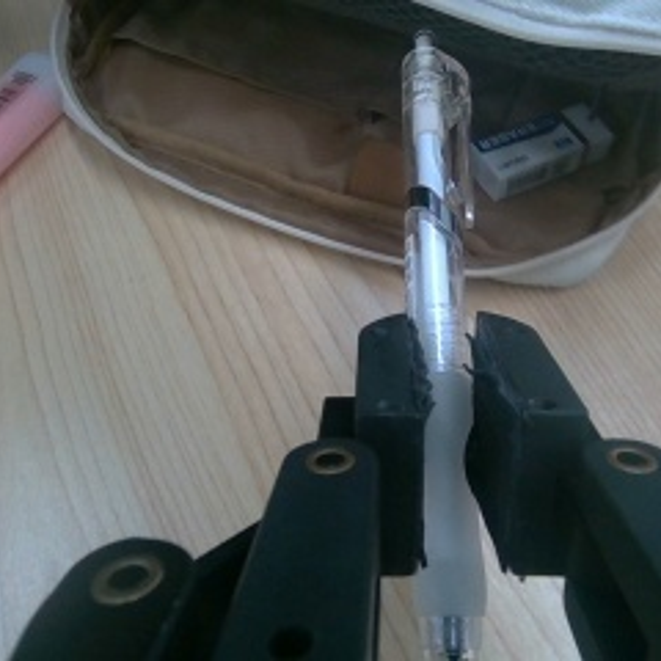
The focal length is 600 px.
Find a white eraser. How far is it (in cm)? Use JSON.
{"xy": [541, 147], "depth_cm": 18.3}
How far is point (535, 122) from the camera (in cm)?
18.9
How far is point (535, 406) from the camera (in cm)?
7.4
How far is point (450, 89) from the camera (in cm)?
12.8
